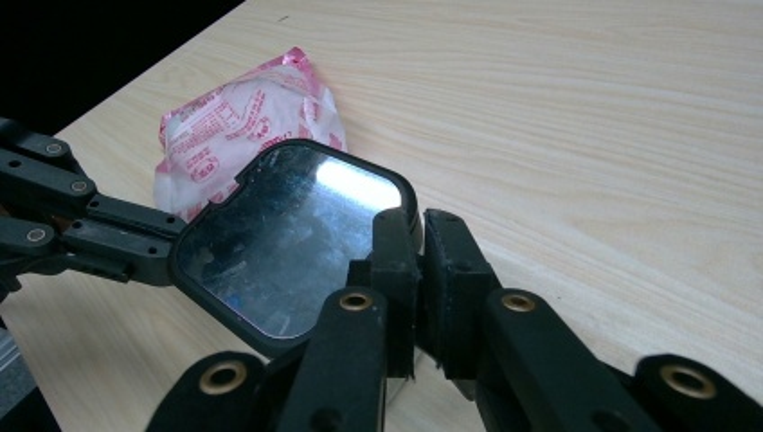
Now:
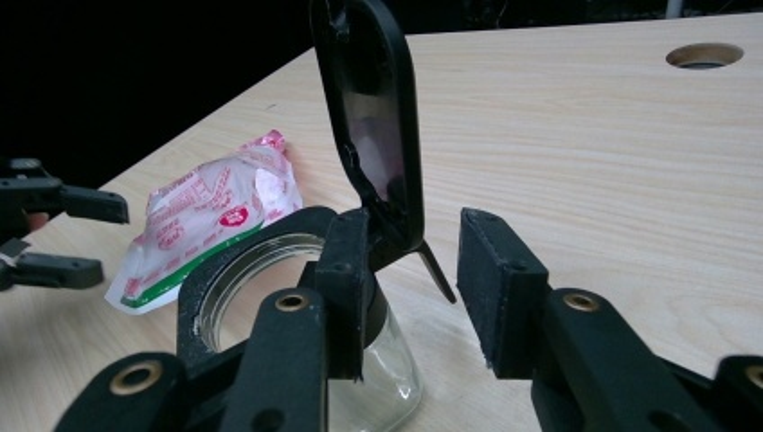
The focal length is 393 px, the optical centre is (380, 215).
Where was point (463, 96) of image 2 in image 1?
[509, 17]
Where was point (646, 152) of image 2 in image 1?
[724, 93]
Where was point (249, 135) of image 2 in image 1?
[262, 52]
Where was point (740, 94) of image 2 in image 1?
out of view
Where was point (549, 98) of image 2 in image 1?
[609, 25]
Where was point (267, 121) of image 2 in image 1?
[280, 36]
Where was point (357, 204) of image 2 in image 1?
[399, 137]
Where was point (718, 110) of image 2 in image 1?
out of view
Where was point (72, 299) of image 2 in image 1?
hidden
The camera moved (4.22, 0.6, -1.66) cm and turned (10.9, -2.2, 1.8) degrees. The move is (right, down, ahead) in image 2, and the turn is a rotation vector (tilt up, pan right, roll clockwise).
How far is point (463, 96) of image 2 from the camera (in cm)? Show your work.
Same point in image 1: (509, 17)
Lens distortion: small
With the camera's turn undone = (509, 17) rotated by (-10.9, 2.2, -1.8) degrees = (511, 98)
Shift in x = 511 - 463 = 48 px
Pixels from centre = 511 - 380 = 131 px
Depth = (focal length * move right - pixels from centre * move ahead) / shift = (393 * 4.22 - 131 * (-1.66)) / 48 = (1658.46 - (-217.46)) / 48 = 1875.92 / 48 = 39.1 cm
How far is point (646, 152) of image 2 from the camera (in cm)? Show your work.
Same point in image 1: (724, 93)
Lens distortion: small
With the camera's turn undone = (724, 93) rotated by (-10.9, 2.2, -1.8) degrees = (733, 158)
Shift in x = 733 - 646 = 87 px
Pixels from centre = 733 - 380 = 353 px
Depth = (focal length * move right - pixels from centre * move ahead) / shift = (393 * 4.22 - 353 * (-1.66)) / 87 = (1658.46 - (-585.98)) / 87 = 2244.44 / 87 = 25.8 cm
